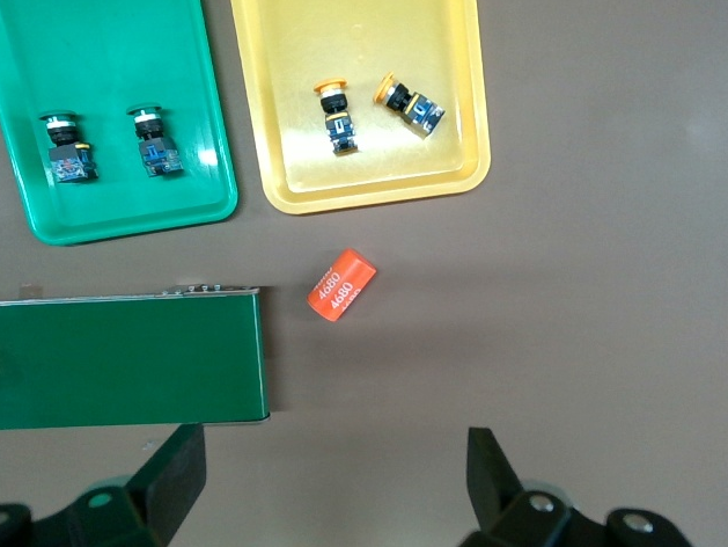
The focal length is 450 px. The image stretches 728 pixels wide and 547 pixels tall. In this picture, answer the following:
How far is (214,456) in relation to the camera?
1.979 feet

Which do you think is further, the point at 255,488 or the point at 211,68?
the point at 255,488

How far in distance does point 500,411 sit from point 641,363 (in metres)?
0.194

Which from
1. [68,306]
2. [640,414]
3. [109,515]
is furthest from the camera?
[640,414]

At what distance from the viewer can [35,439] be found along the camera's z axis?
0.601 metres

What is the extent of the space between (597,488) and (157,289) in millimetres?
645

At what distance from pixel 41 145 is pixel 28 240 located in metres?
0.118

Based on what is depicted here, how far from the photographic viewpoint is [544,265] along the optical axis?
55.5cm

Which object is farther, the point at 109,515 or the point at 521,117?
the point at 521,117

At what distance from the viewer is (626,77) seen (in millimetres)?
518

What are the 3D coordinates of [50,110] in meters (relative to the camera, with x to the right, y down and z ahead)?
(-0.350, -0.182, 0.501)

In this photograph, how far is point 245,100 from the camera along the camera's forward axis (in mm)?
528

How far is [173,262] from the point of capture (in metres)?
0.561

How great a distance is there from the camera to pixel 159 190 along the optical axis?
546 millimetres

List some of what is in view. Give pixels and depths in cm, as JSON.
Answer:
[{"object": "yellow tray", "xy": [379, 188], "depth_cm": 53.3}, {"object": "green tray", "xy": [111, 214], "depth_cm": 55.2}]

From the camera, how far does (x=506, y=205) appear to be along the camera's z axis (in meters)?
0.544

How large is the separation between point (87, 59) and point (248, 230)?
268 mm

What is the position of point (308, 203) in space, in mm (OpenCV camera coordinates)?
(-65, -82, 526)
